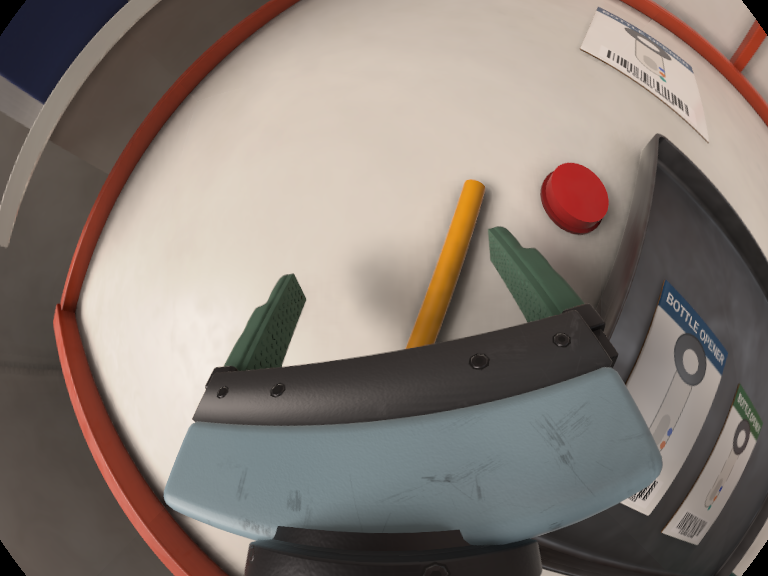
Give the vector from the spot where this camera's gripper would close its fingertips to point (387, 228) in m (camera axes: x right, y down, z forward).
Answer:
(-0.001, -0.031, 0.045)

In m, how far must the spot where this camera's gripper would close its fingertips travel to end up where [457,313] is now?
0.059

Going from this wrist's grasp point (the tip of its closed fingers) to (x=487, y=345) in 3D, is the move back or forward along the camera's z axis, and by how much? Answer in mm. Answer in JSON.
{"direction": "back", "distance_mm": 92}

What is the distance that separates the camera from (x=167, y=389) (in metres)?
0.216

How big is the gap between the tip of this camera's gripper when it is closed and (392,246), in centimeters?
4.5

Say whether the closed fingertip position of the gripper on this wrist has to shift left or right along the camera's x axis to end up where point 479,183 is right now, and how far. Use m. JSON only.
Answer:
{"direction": "right", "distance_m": 0.062}

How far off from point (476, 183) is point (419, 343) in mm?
114

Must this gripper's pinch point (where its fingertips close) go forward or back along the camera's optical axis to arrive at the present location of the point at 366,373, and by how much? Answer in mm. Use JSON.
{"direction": "back", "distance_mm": 89}

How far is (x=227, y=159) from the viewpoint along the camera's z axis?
25.1 centimetres

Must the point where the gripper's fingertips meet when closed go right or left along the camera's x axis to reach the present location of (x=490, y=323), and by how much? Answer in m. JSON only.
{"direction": "right", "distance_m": 0.066}

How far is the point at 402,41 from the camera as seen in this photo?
0.241 metres

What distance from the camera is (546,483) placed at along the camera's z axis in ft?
0.102

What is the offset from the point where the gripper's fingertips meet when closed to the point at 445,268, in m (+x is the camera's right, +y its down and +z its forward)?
(0.034, 0.000, 0.016)

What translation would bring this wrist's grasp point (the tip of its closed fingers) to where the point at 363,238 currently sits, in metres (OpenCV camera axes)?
(-0.019, -0.024, 0.048)

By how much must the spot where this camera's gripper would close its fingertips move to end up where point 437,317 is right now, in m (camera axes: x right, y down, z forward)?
(0.029, 0.030, 0.013)

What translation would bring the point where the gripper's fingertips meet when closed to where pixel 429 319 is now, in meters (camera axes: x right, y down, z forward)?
(0.024, 0.031, 0.012)

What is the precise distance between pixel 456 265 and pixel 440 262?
10 millimetres

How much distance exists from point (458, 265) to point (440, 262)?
0.012m

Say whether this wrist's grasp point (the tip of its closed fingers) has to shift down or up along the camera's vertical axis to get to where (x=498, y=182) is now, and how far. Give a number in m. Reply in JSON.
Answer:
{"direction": "up", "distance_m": 0.068}

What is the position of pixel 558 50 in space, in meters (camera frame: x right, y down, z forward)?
(0.215, -0.293, 0.201)
